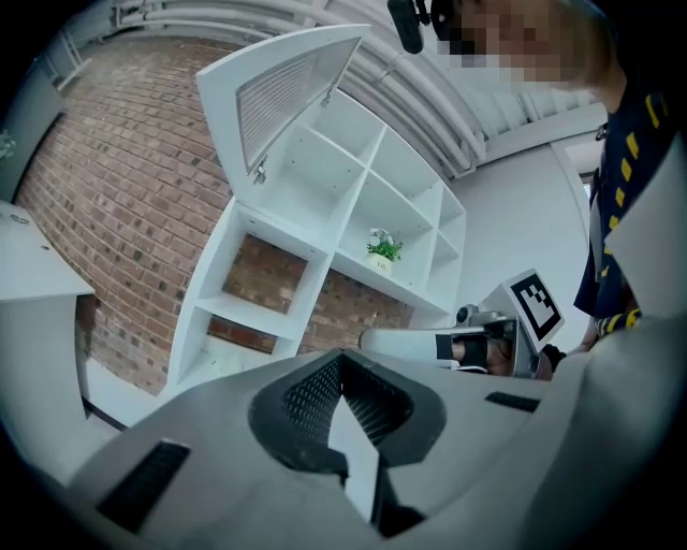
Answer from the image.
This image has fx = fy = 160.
the spot at pixel (x=383, y=175) distance from viewpoint ... 32.4 inches.
the spot at pixel (x=254, y=176) distance from viewpoint ... 13.6 inches.
straight-line distance the spot at pixel (x=224, y=223) to the spot at pixel (x=476, y=201) ... 68.5 inches.
estimated depth of the spot at pixel (x=224, y=223) ... 12.6 inches.
the spot at pixel (x=435, y=286) distance from viewpoint ... 33.6 inches.
distant one of the spot at pixel (x=242, y=333), the spot at pixel (x=377, y=334) ... The spot at pixel (x=242, y=333).
sensor-to-spot at pixel (x=476, y=201) distance ... 44.1 inches.
